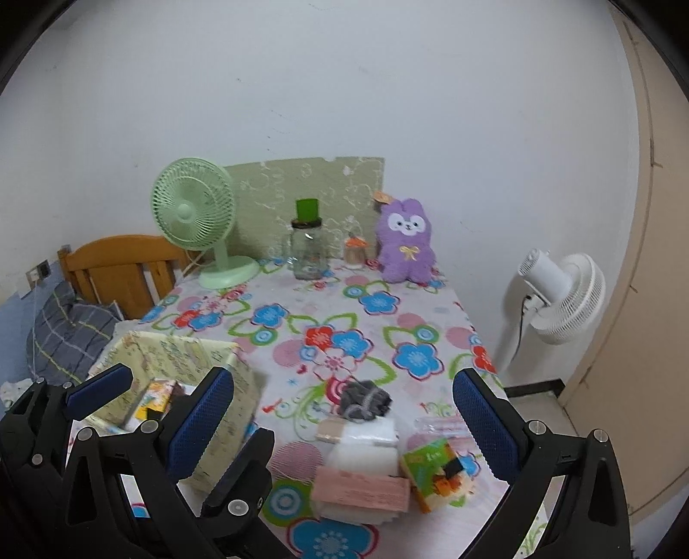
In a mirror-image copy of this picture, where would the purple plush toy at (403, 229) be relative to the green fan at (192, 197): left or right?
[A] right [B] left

[B]

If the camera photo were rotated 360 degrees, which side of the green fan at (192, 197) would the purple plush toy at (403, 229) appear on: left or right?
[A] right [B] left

[A]

